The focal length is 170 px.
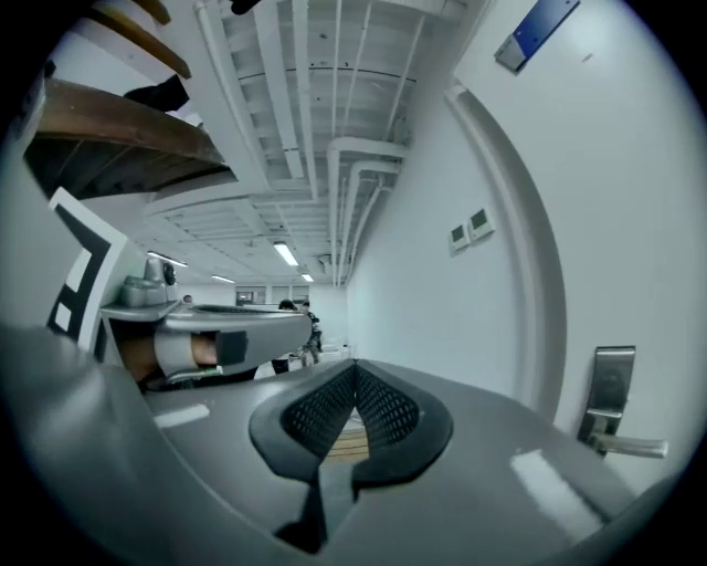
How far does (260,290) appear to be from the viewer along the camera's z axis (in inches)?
152.70

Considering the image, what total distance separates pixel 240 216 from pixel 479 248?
224.0 cm

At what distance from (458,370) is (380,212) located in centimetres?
141.1

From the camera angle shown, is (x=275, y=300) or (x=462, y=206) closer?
(x=462, y=206)

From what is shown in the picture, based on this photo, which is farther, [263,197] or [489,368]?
[263,197]

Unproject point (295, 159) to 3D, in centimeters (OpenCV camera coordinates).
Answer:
(-43.1, -84.0, 97.9)

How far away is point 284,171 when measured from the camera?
129.1 cm

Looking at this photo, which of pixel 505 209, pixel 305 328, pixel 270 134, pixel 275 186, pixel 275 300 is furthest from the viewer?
pixel 275 300

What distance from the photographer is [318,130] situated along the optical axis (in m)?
0.992

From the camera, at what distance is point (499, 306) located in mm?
377

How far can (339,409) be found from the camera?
3.31 inches

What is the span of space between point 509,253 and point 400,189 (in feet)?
2.979

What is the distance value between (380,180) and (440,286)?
92.5 cm

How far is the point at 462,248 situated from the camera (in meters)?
0.530

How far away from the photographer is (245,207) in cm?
154.2

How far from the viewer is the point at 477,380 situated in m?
0.415

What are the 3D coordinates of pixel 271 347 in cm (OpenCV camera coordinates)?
(-5.1, 4.0, 8.9)

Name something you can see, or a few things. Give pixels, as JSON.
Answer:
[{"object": "lock plate", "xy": [610, 398]}]
